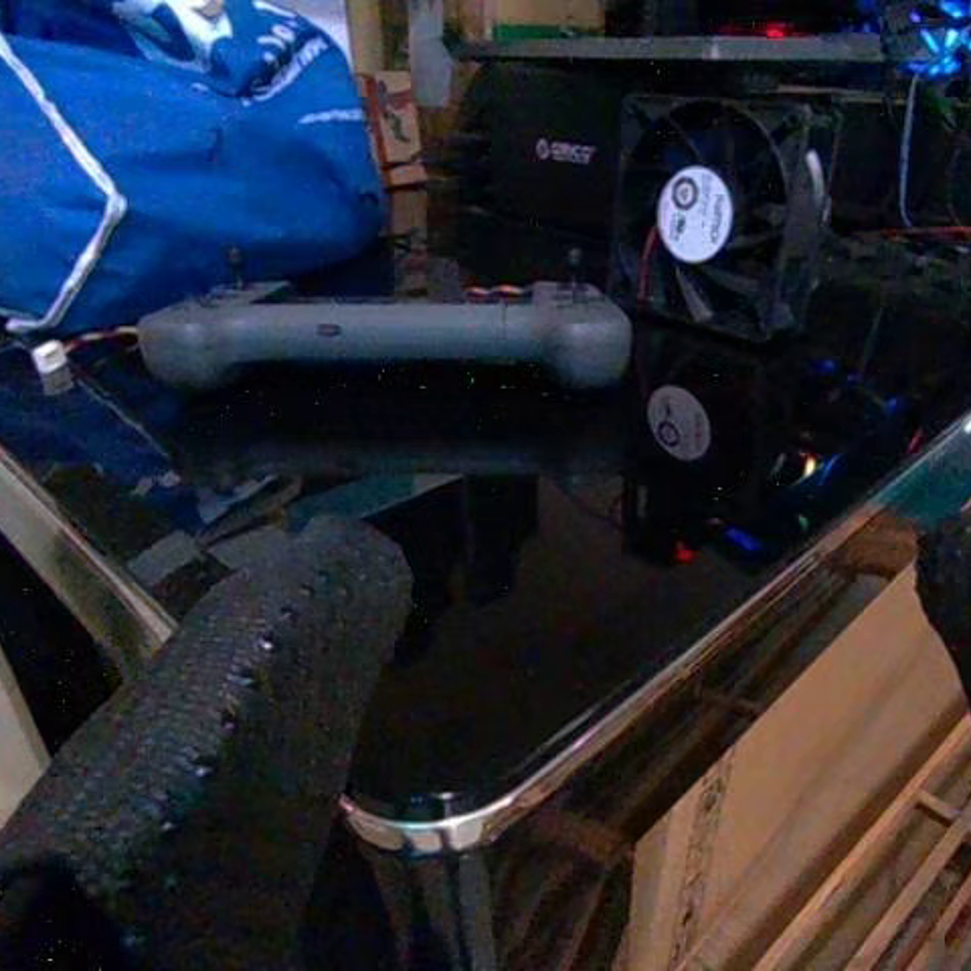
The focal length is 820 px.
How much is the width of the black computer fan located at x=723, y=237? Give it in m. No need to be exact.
About 0.11 meters across.
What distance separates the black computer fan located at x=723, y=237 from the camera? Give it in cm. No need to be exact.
It's roughly 42 centimeters from the lens.
